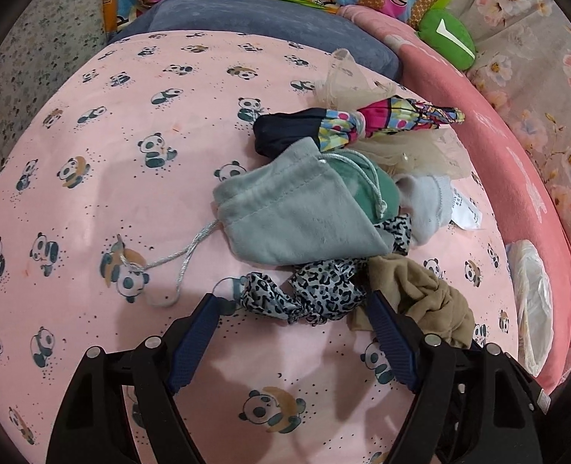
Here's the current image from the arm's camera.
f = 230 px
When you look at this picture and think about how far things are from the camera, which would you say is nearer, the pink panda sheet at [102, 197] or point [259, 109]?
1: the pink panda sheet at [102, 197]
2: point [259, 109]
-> 1
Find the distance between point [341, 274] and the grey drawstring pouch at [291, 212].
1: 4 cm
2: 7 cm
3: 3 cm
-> 1
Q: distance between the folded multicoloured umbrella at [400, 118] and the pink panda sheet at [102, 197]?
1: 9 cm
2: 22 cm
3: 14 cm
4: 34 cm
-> 2
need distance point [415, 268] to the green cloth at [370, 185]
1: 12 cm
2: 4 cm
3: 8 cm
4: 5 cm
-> 4
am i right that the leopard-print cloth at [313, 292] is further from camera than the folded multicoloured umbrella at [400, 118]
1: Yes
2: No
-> 2
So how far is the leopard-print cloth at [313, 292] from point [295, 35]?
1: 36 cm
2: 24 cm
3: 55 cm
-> 3
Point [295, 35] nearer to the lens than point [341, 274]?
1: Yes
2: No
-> 2
